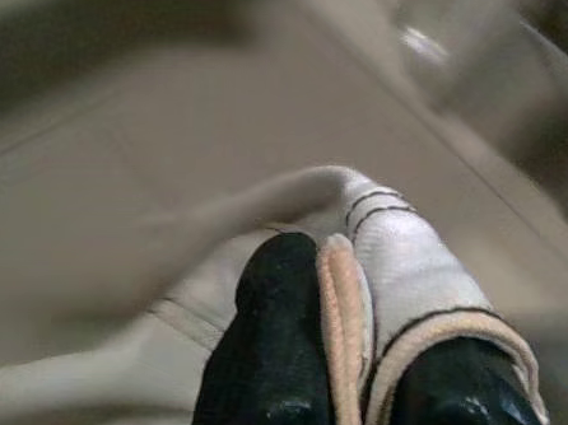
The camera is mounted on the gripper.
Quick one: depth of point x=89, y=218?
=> The camera is 83.1cm from point x=89, y=218.
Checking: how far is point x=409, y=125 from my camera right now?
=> I'd say 104.9cm.
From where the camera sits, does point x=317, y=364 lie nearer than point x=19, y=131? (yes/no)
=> Yes
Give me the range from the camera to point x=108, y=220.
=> 83.2cm.
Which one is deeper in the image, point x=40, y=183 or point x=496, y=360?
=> Point x=40, y=183, it's more distant.
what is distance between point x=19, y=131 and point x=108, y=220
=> Looks like 22.2cm.
